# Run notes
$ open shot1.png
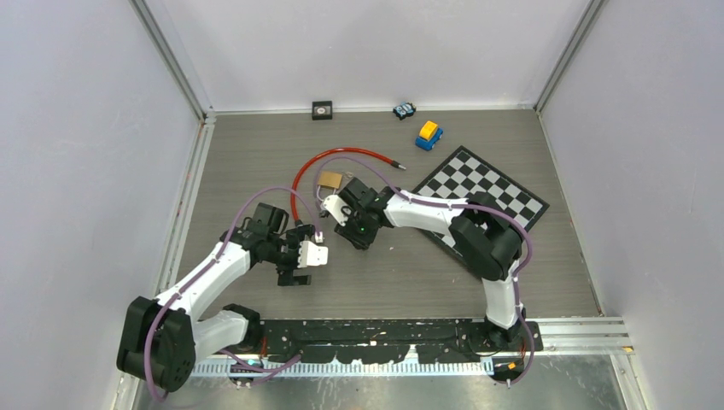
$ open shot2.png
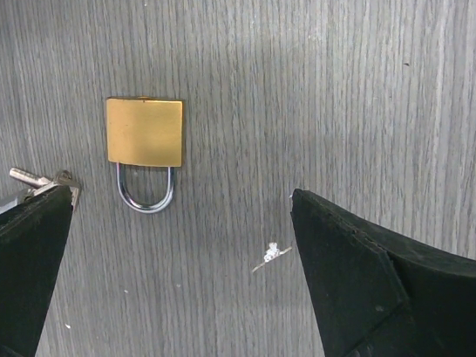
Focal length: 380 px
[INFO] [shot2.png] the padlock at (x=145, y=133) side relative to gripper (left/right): left
